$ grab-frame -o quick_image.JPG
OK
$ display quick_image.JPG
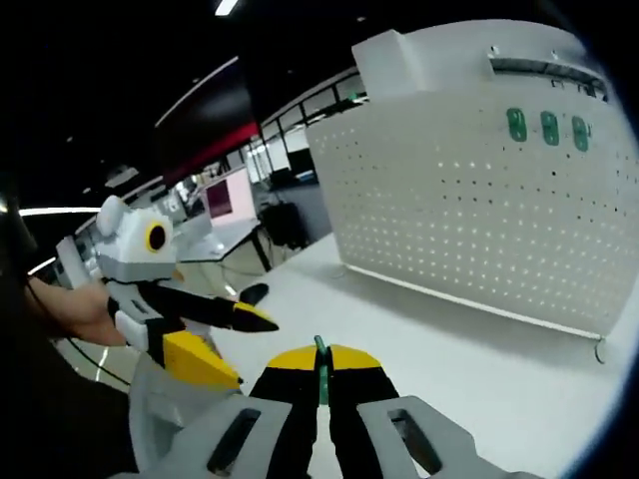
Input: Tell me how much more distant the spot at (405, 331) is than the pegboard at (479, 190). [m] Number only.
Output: 0.098
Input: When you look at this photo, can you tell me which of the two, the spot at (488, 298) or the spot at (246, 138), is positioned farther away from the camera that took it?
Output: spot at (246, 138)
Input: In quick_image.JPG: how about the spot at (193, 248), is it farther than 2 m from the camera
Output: No.
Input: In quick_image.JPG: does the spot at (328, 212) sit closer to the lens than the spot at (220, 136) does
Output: Yes.
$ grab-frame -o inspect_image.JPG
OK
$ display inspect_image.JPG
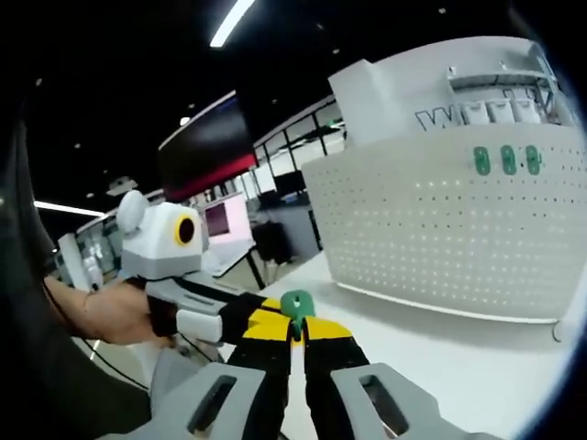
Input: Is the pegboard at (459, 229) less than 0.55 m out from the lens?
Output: Yes.
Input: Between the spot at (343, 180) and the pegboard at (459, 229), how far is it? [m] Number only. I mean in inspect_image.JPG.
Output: 0.267
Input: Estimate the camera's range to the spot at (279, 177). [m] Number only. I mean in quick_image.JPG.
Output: 3.006
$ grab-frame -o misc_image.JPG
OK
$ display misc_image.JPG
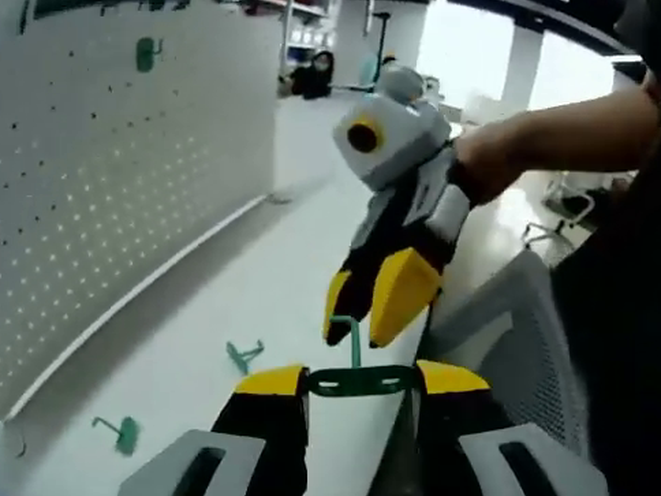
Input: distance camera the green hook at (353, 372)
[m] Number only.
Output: 0.108
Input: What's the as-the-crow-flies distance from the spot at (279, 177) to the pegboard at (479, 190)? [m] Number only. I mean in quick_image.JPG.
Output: 3.067
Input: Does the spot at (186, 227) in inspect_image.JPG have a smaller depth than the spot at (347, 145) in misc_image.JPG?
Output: Yes.
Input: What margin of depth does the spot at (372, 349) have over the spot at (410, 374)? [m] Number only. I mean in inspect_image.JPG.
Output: 0.091
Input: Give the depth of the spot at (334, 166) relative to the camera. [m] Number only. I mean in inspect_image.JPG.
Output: 0.421
